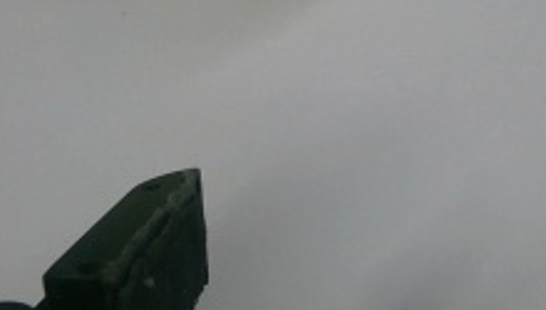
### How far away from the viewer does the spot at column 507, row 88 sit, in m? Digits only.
0.220

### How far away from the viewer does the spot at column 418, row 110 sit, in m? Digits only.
0.214

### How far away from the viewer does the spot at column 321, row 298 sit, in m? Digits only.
0.170

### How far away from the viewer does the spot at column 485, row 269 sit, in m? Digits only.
0.173

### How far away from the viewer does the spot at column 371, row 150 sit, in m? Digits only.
0.204

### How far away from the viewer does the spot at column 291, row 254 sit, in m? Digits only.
0.180

